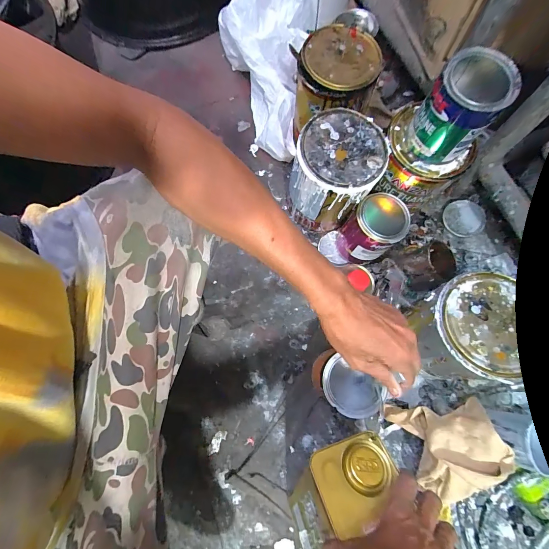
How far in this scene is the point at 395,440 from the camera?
0.572 metres

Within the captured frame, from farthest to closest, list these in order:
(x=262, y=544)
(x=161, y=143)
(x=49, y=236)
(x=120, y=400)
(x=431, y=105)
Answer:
(x=262, y=544)
(x=431, y=105)
(x=49, y=236)
(x=120, y=400)
(x=161, y=143)

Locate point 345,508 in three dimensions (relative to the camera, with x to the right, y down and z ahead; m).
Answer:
(0.082, 0.270, 0.333)

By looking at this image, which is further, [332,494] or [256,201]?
[332,494]

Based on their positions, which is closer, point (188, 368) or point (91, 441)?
point (91, 441)

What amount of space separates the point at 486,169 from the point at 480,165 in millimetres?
14

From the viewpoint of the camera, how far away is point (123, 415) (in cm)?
27.6

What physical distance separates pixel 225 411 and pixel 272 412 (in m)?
0.098

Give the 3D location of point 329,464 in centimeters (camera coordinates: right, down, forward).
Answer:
(6.9, 23.7, 36.1)

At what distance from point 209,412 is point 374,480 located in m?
0.361

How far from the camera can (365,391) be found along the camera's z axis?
1.760 feet

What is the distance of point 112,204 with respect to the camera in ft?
1.055

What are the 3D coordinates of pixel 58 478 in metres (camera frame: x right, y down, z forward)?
(-0.215, 0.203, 0.289)

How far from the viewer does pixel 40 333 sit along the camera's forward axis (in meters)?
0.235

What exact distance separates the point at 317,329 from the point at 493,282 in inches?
12.77

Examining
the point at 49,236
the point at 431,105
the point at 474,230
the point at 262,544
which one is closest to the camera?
the point at 49,236

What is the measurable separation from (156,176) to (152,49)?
3.037 feet

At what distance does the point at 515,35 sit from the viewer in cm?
51.4

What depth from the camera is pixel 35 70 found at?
0.592 ft

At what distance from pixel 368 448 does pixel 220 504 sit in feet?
1.205

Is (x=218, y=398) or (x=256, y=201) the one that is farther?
(x=218, y=398)

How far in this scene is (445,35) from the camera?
592 mm

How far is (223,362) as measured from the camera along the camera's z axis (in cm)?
62.3
